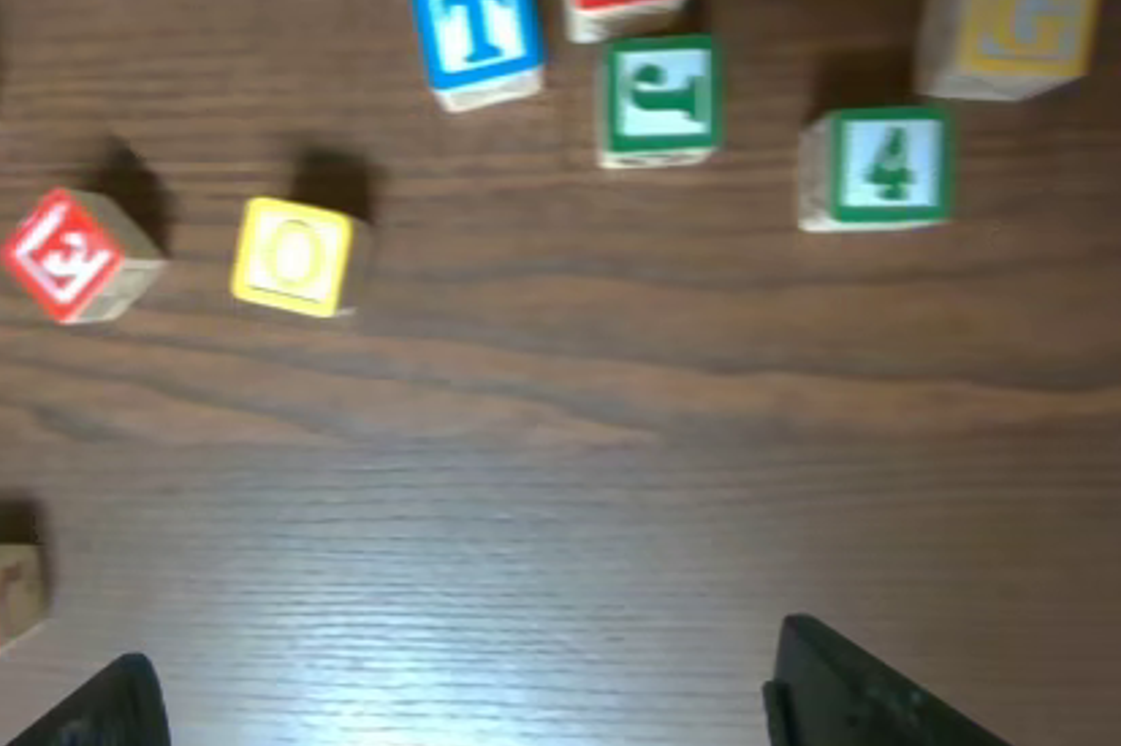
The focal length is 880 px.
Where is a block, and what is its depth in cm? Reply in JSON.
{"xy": [1008, 20], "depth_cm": 22.3}
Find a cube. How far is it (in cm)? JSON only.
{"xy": [479, 23], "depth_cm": 23.9}
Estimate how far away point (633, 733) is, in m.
0.29
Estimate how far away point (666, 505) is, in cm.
27.7
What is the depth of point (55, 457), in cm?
30.1
